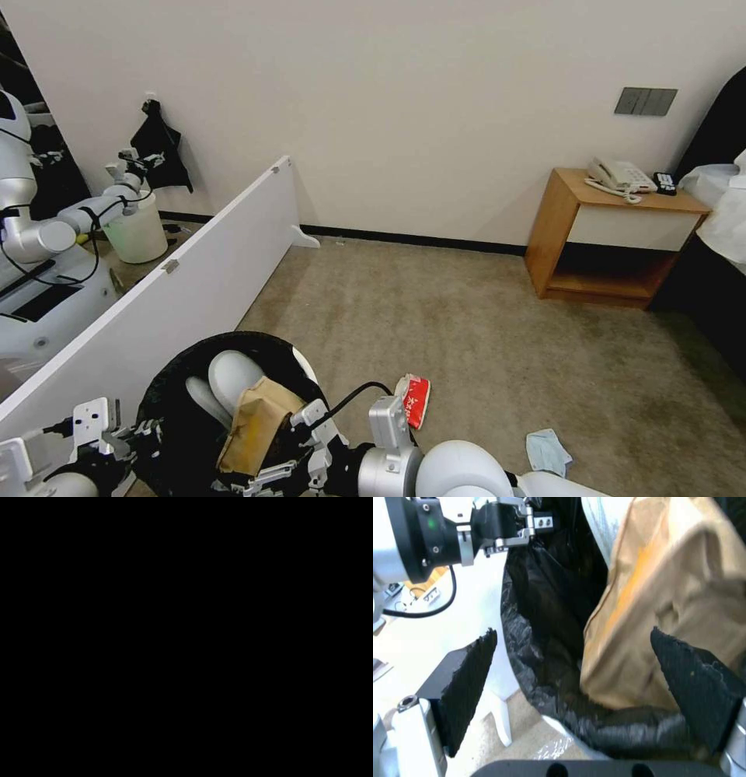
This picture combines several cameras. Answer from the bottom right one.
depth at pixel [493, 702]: 759 millimetres
